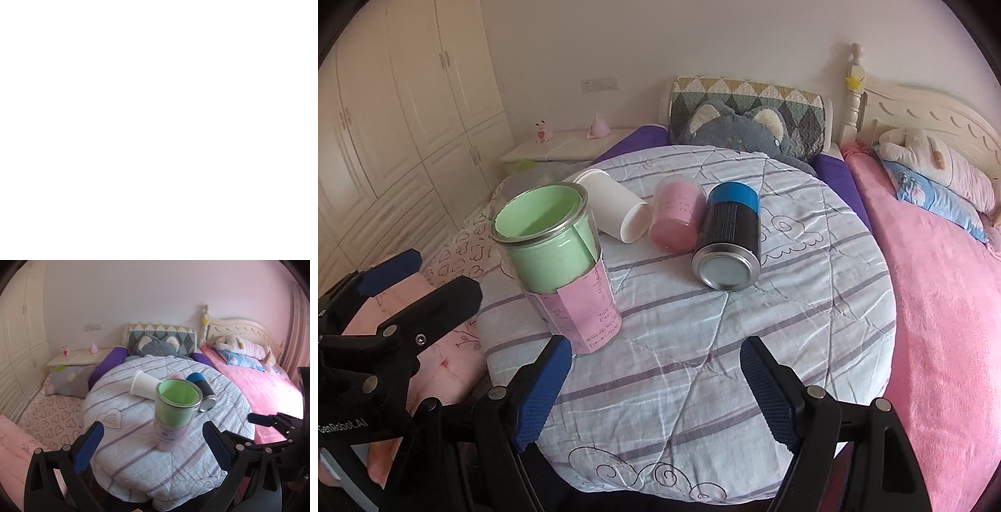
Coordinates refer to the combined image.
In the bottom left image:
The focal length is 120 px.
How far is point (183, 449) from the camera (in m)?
0.220
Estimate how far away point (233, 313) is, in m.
0.996
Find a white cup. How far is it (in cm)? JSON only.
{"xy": [144, 384], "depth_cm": 31.3}
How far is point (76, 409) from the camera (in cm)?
81.4
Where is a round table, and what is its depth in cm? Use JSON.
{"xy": [135, 463], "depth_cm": 19.3}
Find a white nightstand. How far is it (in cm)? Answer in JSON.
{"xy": [77, 359], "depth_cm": 115.6}
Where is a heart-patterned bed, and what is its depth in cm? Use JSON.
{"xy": [52, 415], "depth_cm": 72.7}
